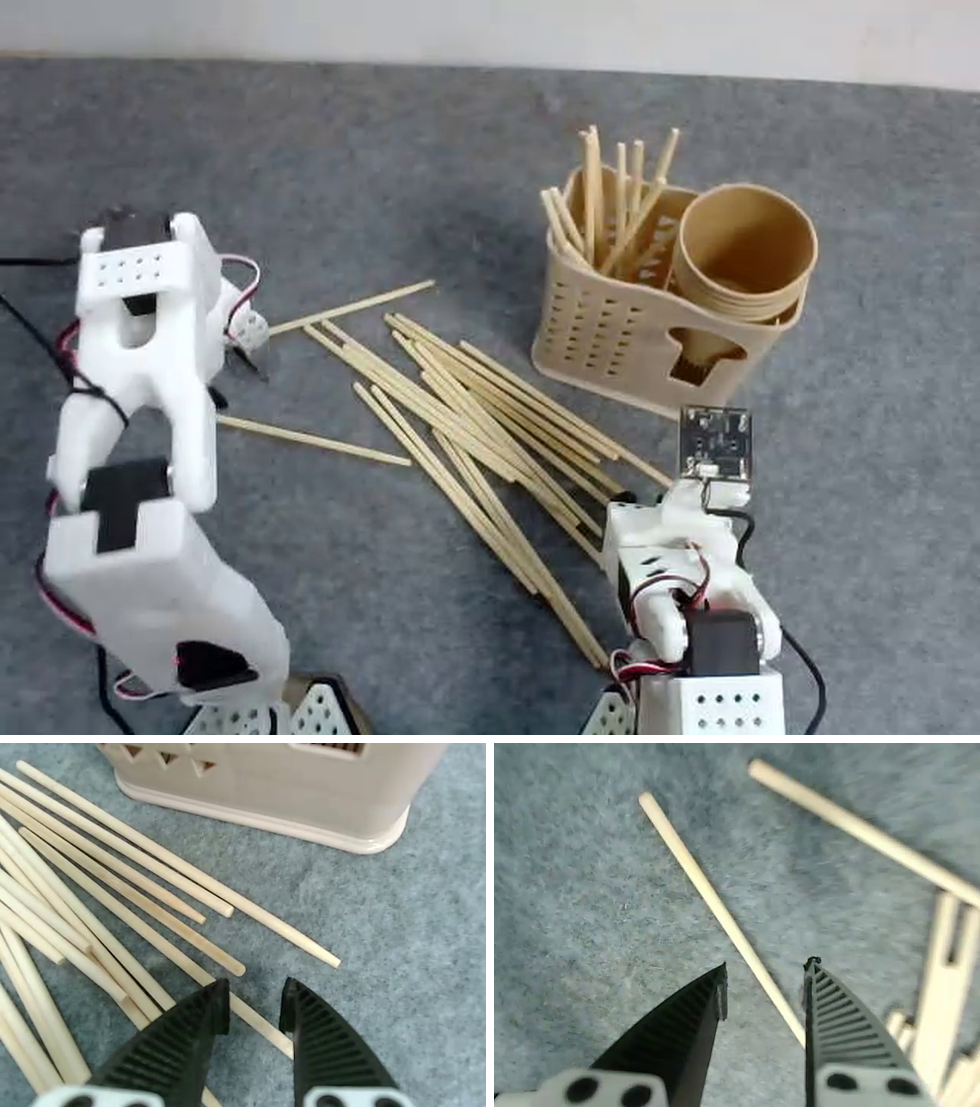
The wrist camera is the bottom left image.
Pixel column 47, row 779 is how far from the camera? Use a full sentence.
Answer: Looking through the camera, pixel column 47, row 779 is about 17.4 cm away.
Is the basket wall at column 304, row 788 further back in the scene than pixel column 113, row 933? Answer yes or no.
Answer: No.
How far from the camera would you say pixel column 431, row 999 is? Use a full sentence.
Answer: The distance from the camera to pixel column 431, row 999 is 13.8 cm.
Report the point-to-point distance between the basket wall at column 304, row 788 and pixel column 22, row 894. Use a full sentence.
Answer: Measured in 3D, the distance from the basket wall at column 304, row 788 to pixel column 22, row 894 is 13.3 cm.
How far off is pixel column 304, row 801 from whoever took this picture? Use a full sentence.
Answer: The camera's distance to pixel column 304, row 801 comes out to 13.6 cm.
